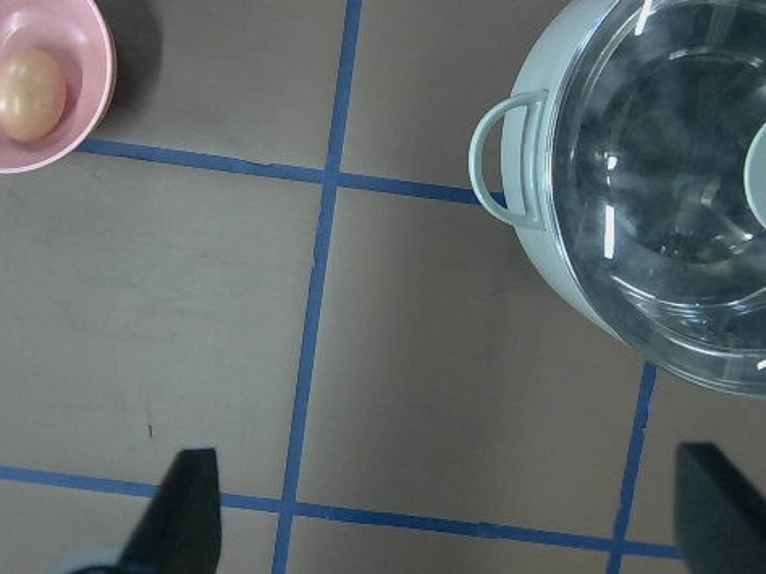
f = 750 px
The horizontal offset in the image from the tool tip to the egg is 23.8 centimetres left.
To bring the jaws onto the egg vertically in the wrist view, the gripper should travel 8.7 centimetres up.
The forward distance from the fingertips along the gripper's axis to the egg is 32.5 centimetres.
